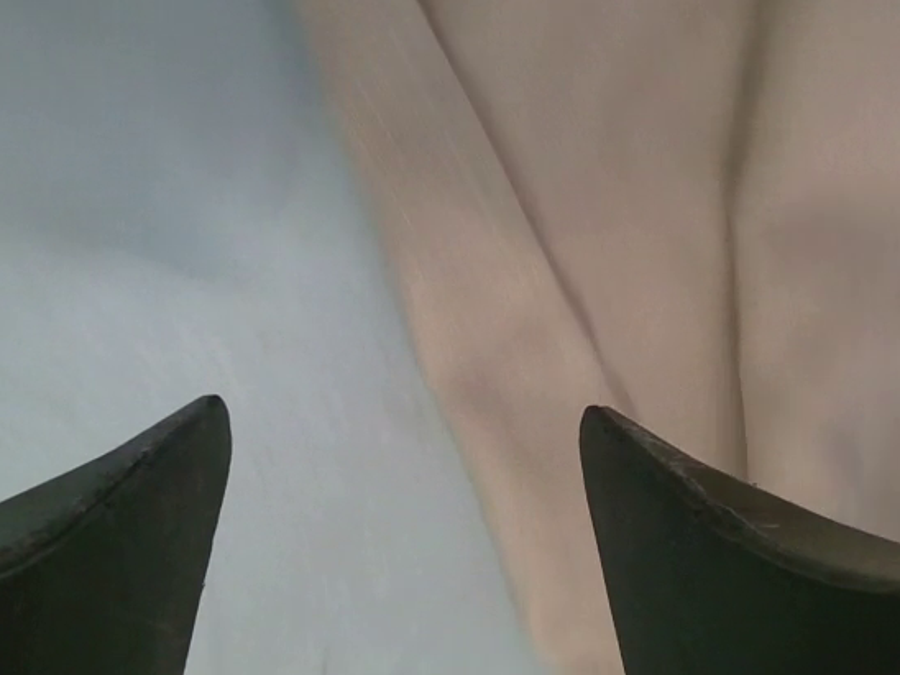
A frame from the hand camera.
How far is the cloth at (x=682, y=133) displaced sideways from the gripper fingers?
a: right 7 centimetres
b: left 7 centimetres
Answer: a: right 7 centimetres
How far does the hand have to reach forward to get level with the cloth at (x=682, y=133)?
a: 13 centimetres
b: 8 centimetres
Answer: b: 8 centimetres
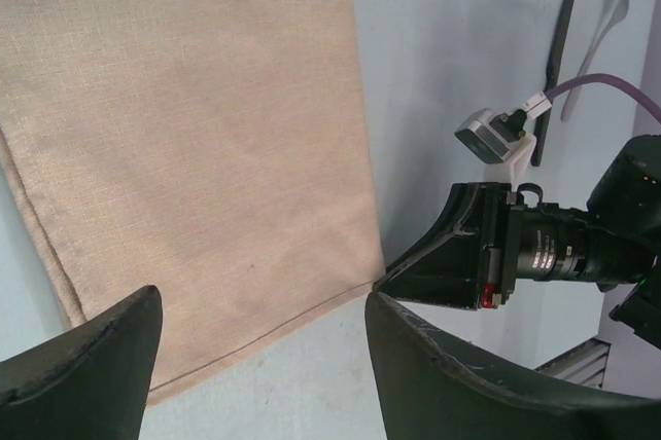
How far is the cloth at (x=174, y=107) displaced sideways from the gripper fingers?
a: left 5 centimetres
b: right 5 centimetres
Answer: a: left 5 centimetres
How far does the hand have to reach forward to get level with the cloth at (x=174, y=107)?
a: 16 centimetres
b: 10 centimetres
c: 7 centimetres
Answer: a: 16 centimetres
